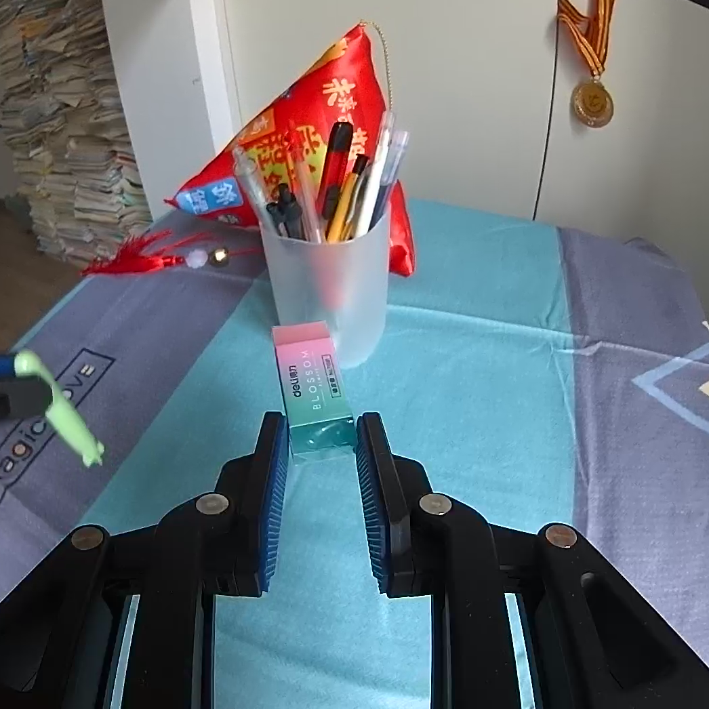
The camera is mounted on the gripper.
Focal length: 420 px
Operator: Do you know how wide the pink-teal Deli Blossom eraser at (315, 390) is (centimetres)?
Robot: 1.9 cm
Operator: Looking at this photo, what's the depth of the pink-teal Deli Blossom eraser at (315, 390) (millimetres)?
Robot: 126 mm
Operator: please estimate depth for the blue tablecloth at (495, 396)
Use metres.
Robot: 0.238 m
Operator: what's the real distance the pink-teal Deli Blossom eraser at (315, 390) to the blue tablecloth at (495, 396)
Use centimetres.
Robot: 15.8 cm
